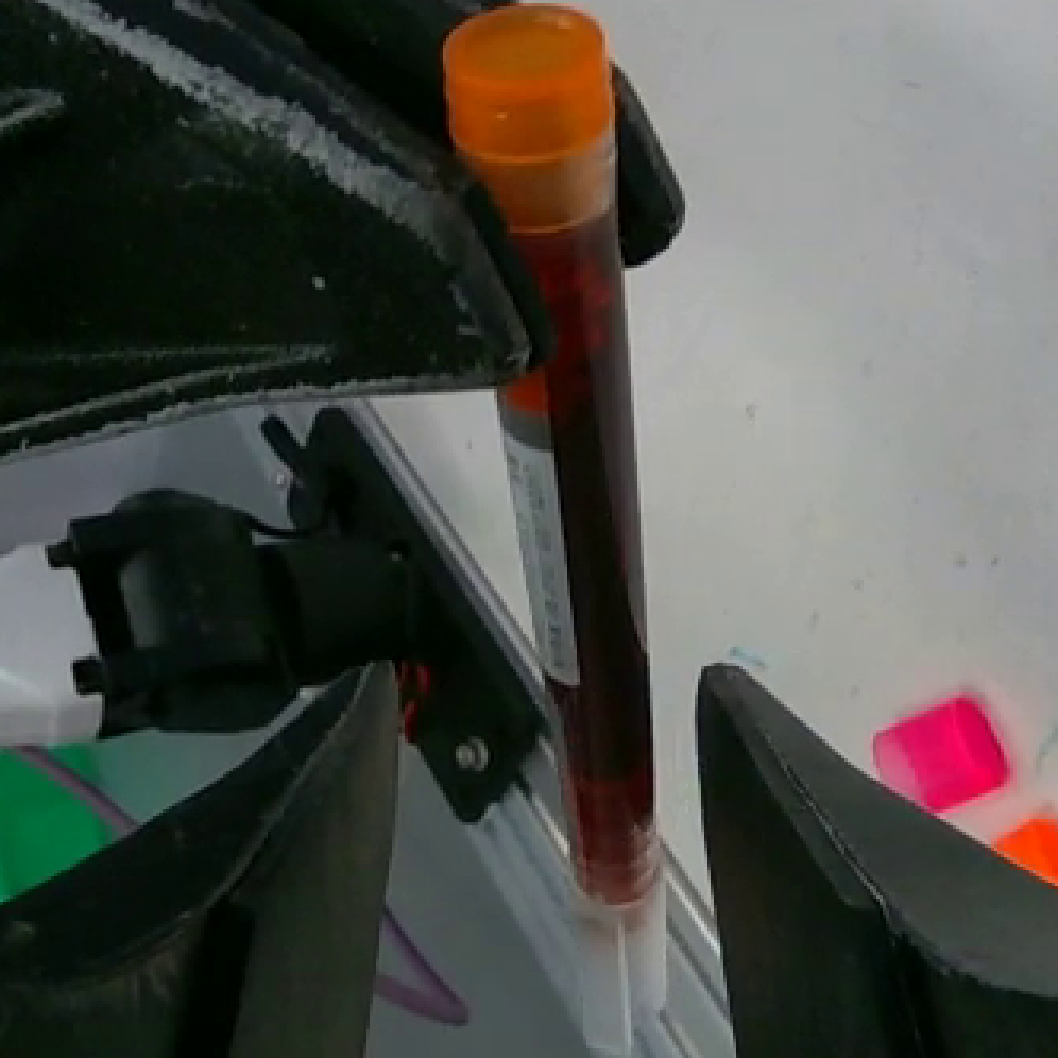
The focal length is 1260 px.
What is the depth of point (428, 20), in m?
0.080
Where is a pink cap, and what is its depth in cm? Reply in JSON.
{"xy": [938, 760], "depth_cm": 33.5}
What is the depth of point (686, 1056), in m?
0.430
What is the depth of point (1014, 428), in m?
0.326
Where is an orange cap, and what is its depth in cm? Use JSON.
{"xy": [527, 68], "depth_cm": 7.4}
